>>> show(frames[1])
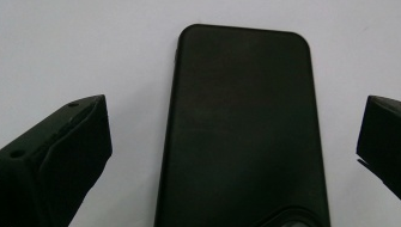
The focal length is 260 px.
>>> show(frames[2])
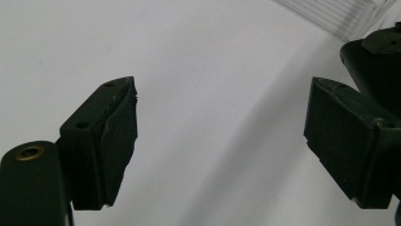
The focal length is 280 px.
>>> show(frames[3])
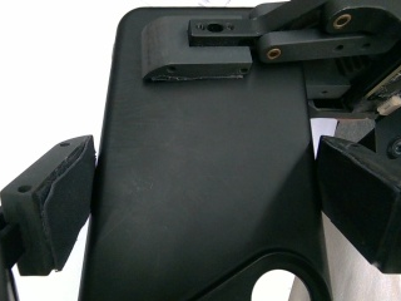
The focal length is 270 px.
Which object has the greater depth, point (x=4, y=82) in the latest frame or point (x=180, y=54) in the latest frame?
Point (x=4, y=82) in the latest frame

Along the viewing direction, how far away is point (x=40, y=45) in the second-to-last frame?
275mm

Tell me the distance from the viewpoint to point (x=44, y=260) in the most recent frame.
68mm

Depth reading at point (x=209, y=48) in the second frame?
297mm

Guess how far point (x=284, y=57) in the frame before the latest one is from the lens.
303mm

